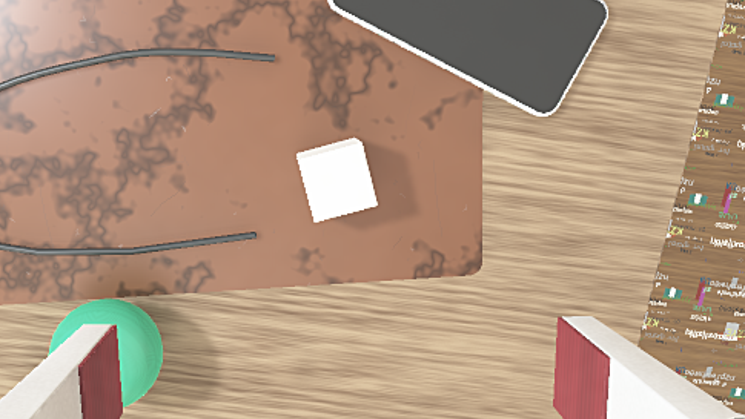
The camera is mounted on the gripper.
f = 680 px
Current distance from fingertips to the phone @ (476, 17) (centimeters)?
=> 31 cm.
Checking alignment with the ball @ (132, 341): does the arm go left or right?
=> Left.
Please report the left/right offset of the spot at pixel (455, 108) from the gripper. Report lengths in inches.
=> 3 in right.
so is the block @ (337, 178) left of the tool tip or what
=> No.
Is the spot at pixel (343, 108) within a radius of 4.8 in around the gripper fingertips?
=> No.
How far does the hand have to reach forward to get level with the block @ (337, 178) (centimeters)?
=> 24 cm.
